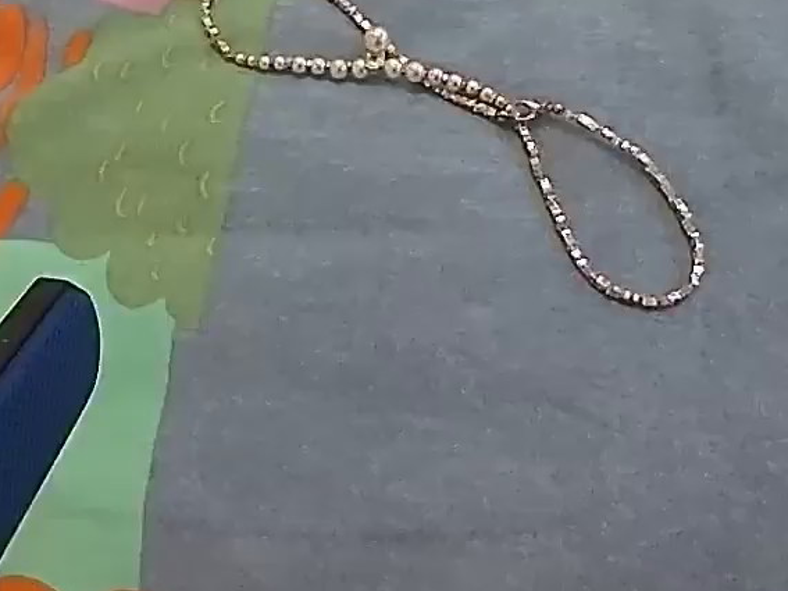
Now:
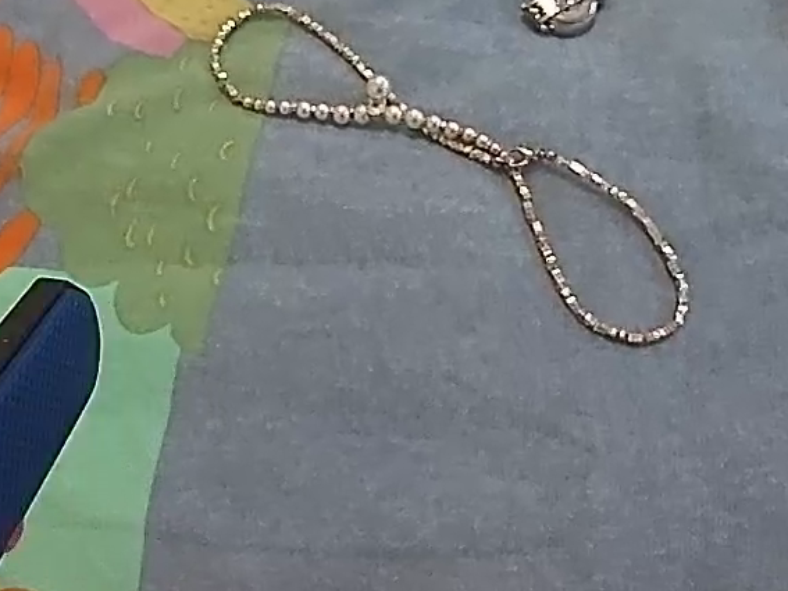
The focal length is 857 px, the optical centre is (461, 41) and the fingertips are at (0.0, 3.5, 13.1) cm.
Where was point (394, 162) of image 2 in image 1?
[395, 119]
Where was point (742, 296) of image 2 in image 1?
[761, 260]
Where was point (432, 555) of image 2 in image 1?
[443, 538]
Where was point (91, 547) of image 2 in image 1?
[91, 535]
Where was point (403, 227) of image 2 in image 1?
[407, 189]
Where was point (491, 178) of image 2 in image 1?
[497, 134]
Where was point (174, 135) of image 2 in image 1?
[164, 96]
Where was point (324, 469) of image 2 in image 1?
[328, 450]
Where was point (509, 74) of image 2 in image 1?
[514, 23]
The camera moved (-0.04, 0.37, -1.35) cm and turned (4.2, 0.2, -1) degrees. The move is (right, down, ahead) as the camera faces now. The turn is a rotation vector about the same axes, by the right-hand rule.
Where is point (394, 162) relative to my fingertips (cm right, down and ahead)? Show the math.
In image 1: (395, 119)
Lens distortion: small
Without the rotation = (395, 119) rotated by (-4.2, -0.2, 1) degrees = (389, 182)
Disparity in y = 182 - 162 = 20 px
Pixels from centre = 182 - 41 = 141 px
Depth = (focal length × move down - pixels from centre × move ahead) / disparity = (857 × 0.37 - 141 × (-1.35)) / 20 = (317.09 - (-190.35)) / 20 = 507.44 / 20 = 25.4 cm
Right of the camera = (x - centre x) × depth / focal length = (394 - 461) × 25.4 / 857 = -2.0 cm
Down from the camera = (y - centre y) × depth / focal length = (162 - 41) × 25.4 / 857 = 3.6 cm
Offset = (right, down, depth) - fingertips = (-2.0, 3.6, 25.4) - (0.0, 3.5, 13.1) = (-2.0, 0.1, 12.3) cm
If I closed now, would that point be between the fingertips? no
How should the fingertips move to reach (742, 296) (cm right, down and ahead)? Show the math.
In image 1: (761, 260)
Lens distortion: too large to triangulate
Depth ≈ 22.2 cm
Right of the camera ≈ 7.8 cm
Down from the camera ≈ 7.1 cm
Offset = (right, down, depth) - fingertips = (7.8, 7.1, 22.2) - (0.0, 3.5, 13.1) = (7.8, 3.6, 9.1) cm
If I closed now, would that point be between the fingertips? no
